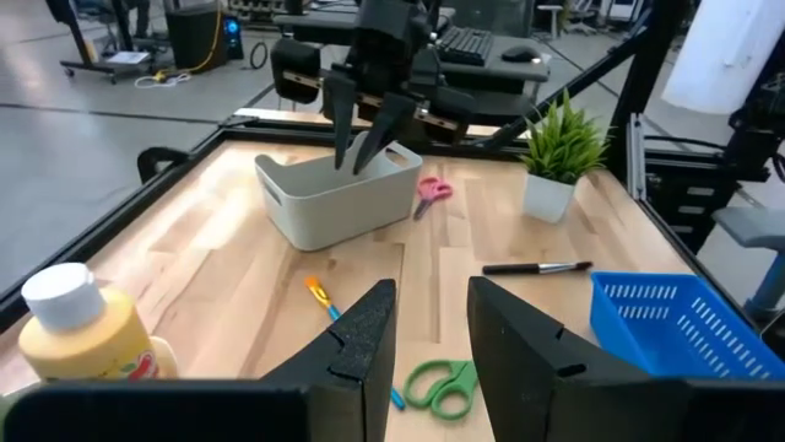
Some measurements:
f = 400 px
Question: If I want to set a napkin beside the yellow bottle at pixel (82, 338) on the side facing the green scissors at pixel (459, 382), which side of the yellow bottle at pixel (82, 338) is that in the image, left or right?
Answer: Right

Question: The yellow bottle at pixel (82, 338) gets reached by a sideways scan starting at the image centre if the scan goes which way, left or right?
Answer: Left

